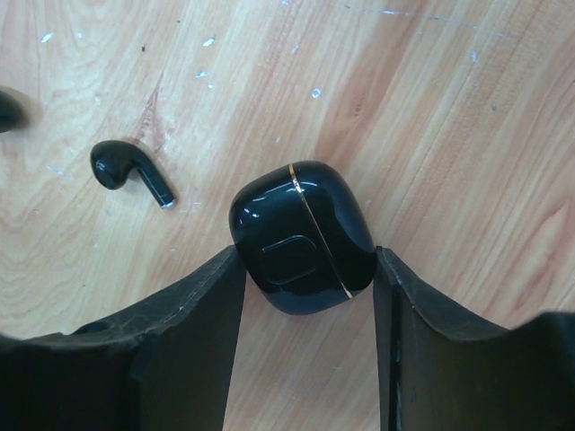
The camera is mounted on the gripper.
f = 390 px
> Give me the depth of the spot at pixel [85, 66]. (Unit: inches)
approx. 5.4 inches
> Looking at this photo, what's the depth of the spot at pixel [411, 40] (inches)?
approx. 5.1 inches
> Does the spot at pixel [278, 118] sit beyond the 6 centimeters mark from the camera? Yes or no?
yes
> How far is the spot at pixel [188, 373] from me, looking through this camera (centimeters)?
approx. 9.3 centimeters
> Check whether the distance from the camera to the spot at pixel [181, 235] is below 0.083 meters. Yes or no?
no
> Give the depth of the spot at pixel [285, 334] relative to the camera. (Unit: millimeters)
approx. 164 millimeters
